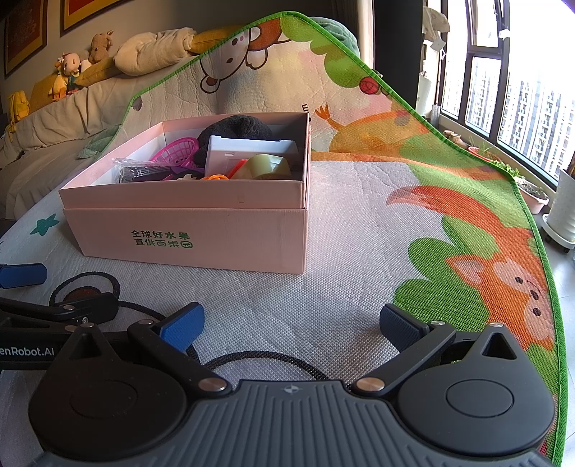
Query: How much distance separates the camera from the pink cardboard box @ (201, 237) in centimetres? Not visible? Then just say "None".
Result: Around 16.5 centimeters.
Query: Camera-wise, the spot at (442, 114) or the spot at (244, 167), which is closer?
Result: The spot at (244, 167).
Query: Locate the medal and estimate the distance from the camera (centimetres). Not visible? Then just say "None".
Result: None
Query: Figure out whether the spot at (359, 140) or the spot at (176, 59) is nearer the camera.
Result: The spot at (359, 140).
